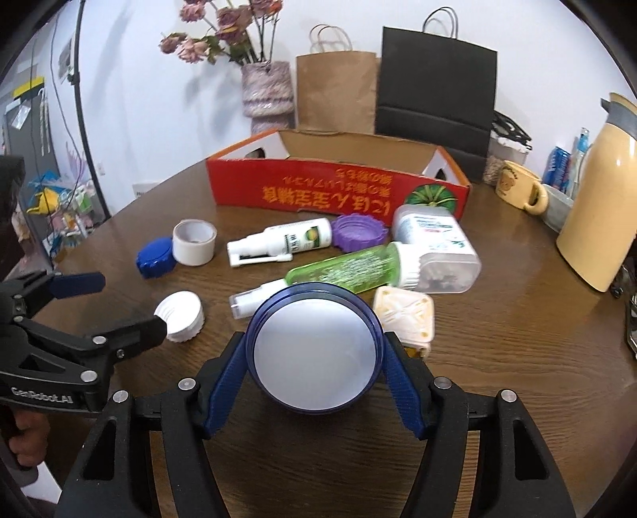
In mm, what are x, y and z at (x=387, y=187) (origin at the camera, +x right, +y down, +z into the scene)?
(77, -87, 239)

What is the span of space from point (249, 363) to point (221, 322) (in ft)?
0.266

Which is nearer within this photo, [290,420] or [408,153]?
[290,420]

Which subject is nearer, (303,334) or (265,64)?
(303,334)

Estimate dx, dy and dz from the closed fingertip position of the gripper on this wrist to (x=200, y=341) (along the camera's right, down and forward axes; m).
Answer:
(-0.085, 0.016, 0.032)

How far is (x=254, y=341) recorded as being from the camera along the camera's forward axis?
112 mm

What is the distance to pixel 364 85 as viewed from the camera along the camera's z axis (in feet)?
1.410

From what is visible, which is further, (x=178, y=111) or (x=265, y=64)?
(x=178, y=111)

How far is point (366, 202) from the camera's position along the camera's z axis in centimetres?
25.9

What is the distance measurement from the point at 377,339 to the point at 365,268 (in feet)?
0.235

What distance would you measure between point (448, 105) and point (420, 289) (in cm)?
43.4

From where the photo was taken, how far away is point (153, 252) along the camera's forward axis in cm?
21.5

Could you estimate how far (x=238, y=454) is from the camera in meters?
0.104

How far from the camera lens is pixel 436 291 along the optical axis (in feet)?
0.627

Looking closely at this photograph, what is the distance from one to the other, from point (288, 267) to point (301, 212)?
10.3 centimetres

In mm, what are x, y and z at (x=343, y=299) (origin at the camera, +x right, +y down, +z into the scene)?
(15, 15, 127)

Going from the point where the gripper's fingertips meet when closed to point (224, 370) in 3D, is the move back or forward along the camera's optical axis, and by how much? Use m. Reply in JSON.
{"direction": "back", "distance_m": 0.048}

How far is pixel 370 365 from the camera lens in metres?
0.110

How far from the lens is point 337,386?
10.4cm

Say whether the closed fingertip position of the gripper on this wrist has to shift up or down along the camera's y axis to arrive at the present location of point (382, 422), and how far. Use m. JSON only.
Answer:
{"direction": "down", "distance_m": 0.052}

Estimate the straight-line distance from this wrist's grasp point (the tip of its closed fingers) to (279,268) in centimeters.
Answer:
10.5

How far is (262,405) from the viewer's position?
5.08 inches

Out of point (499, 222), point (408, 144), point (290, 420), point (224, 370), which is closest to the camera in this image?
point (224, 370)

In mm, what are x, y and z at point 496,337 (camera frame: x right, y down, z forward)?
(150, 56, 156)

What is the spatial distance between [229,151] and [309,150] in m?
0.190

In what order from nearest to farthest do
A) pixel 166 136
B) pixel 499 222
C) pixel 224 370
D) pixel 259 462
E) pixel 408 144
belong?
1. pixel 224 370
2. pixel 259 462
3. pixel 499 222
4. pixel 408 144
5. pixel 166 136

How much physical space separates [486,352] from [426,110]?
470mm
